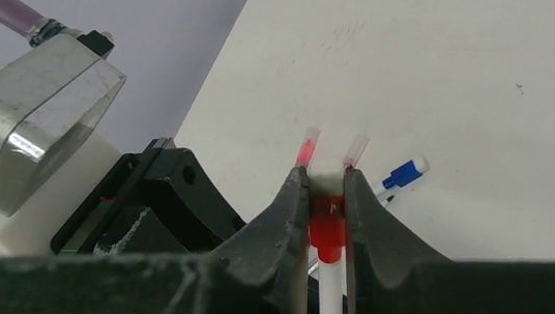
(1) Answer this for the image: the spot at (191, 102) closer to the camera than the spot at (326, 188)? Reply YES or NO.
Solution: NO
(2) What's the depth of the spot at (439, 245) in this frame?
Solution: That's 13.2in.
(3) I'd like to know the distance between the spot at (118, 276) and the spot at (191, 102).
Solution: It comes to 30.6in.
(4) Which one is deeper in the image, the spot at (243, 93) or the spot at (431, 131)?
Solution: The spot at (243, 93) is the more distant one.
